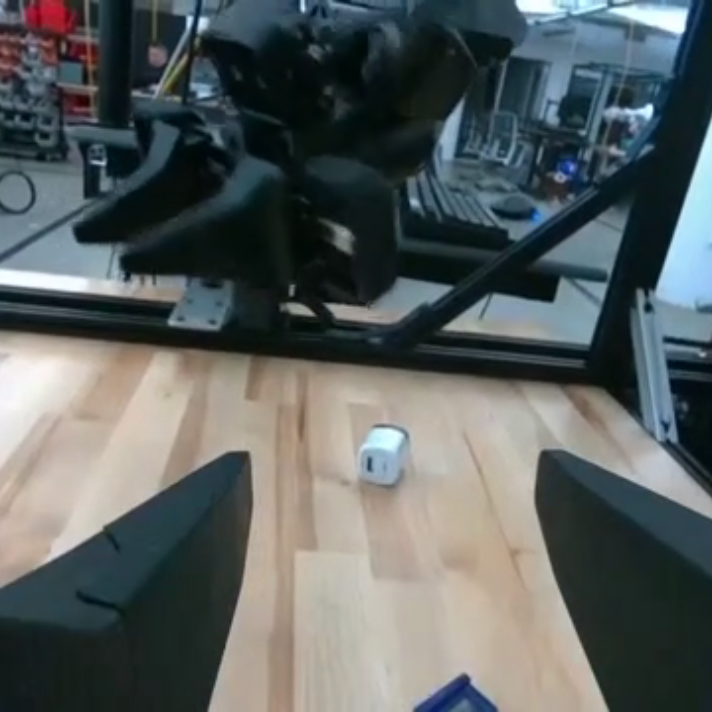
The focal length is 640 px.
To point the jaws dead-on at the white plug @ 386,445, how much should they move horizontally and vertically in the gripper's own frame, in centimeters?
1.9 centimeters right, 14.8 centimeters down

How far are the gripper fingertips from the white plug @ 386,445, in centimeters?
roughly 33.2 centimeters

